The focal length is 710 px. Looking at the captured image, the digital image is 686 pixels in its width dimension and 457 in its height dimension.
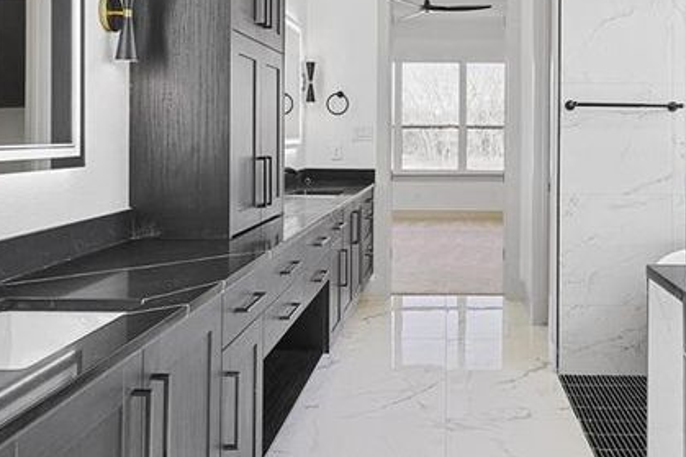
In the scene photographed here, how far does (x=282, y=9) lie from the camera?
326 cm

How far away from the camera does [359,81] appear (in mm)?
5215

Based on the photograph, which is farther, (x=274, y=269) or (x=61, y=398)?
(x=274, y=269)

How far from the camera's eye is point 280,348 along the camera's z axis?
4.06 metres

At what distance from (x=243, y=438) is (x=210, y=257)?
21.2 inches

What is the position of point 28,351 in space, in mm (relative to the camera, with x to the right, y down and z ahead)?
(-629, 237, 1616)

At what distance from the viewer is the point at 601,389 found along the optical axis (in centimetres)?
354

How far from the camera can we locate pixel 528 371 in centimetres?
377

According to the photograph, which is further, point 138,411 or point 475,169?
point 475,169

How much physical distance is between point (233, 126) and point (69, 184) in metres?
0.60

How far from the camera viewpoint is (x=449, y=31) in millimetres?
9700

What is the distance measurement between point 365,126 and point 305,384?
2211mm

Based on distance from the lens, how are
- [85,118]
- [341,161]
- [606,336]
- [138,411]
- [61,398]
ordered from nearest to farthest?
[61,398]
[138,411]
[85,118]
[606,336]
[341,161]

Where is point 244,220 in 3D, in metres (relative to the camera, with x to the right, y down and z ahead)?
(-0.36, -0.04, 2.78)

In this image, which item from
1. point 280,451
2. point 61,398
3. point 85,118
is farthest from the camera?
point 280,451

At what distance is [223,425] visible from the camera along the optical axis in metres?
2.04

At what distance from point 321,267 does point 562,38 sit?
1696 mm

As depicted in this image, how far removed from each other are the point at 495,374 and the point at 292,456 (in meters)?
1.27

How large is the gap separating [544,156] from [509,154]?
0.55 m

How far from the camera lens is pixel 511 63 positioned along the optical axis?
489 cm

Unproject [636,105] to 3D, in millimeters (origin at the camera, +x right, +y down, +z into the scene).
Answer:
(1528, -635, 3508)

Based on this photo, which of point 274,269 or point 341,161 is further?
point 341,161

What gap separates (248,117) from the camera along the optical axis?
2791 mm
